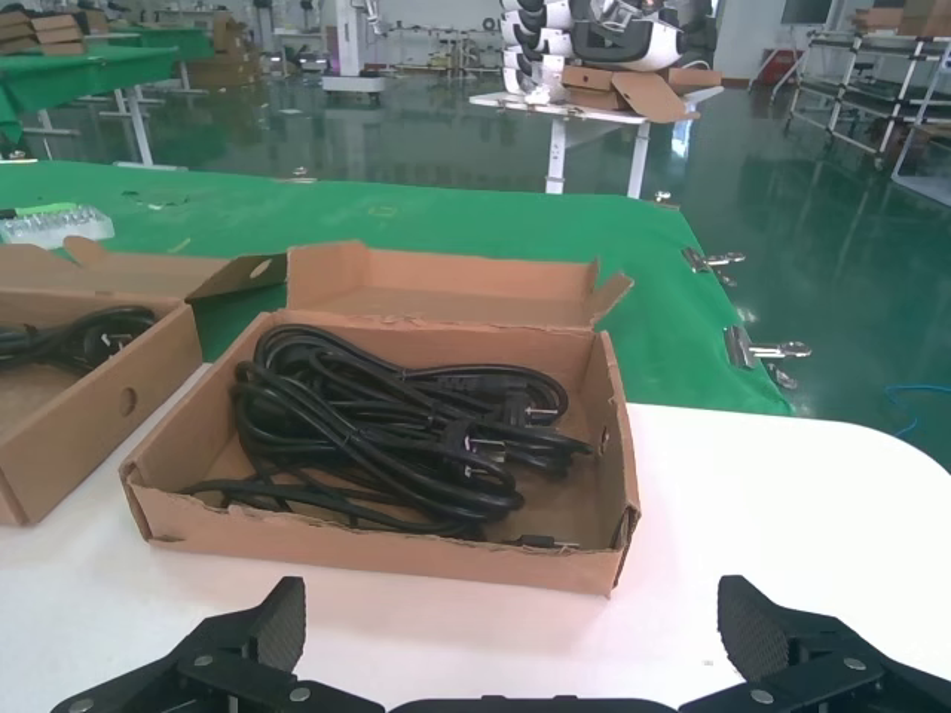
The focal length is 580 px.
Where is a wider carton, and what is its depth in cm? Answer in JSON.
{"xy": [543, 296], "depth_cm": 59.1}
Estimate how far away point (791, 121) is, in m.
4.74
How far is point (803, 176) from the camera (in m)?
3.55
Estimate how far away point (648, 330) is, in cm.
53.6
